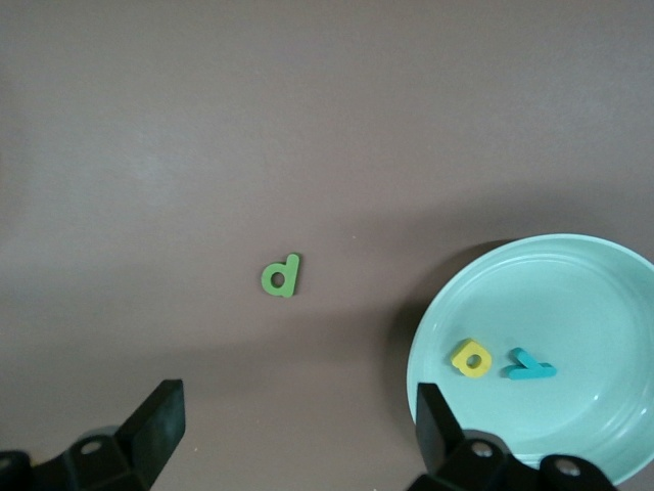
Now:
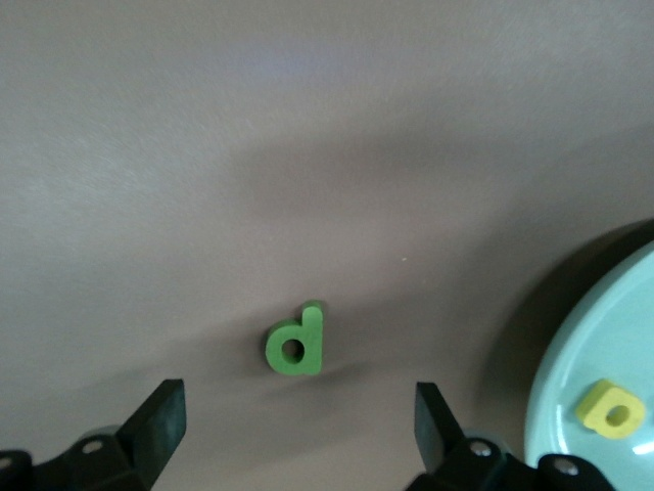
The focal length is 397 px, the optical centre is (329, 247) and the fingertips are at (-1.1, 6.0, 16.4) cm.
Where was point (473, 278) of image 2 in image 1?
[393, 258]
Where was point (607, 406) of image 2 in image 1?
[467, 354]
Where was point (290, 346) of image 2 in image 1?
[276, 276]
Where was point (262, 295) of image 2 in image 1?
[265, 242]
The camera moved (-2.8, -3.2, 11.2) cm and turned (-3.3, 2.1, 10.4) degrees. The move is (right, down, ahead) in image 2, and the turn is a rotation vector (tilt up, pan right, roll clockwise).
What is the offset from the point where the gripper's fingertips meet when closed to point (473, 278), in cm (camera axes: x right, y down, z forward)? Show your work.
In image 1: (393, 258)
Lens distortion: small
With the camera's turn undone = (393, 258) rotated by (3.3, -2.1, -10.4) degrees = (377, 225)
Disparity in x = 377 - 473 = -96 px
Pixels from centre = 377 - 329 = 48 px
Depth = (focal length · move right - pixels from centre · move ahead) / disparity = (397 · (-2.8) - 48 · 11.2) / (-96) = (-1111.6 - 537.6) / (-96) = -1649.2 / (-96) = 17.2 cm
Right of the camera = (x - centre x) · depth / focal length = (473 - 329) · 17.2 / 397 = 6.2 cm
Down from the camera = (y - centre y) · depth / focal length = (278 - 247) · 17.2 / 397 = 1.3 cm
Offset = (right, down, depth) - fingertips = (6.2, 1.3, 17.2) - (-1.1, 6.0, 16.4) = (7.3, -4.7, 0.8) cm
Between the fingers? no
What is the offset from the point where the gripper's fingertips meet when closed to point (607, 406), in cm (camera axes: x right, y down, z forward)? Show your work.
In image 1: (467, 354)
Lens distortion: small
With the camera's turn undone = (467, 354) rotated by (3.3, -2.1, -10.4) degrees = (464, 304)
Disparity in x = 464 - 607 = -143 px
Pixels from centre = 464 - 329 = 135 px
Depth = (focal length · move right - pixels from centre · move ahead) / disparity = (397 · (-2.8) - 135 · 11.2) / (-143) = (-1111.6 - 1512) / (-143) = -2623.6 / (-143) = 18.3 cm
Right of the camera ≈ 13.0 cm
Down from the camera ≈ 7.4 cm
Offset = (right, down, depth) - fingertips = (13.0, 7.4, 18.3) - (-1.1, 6.0, 16.4) = (14.1, 1.4, 1.9) cm
Between the fingers? no
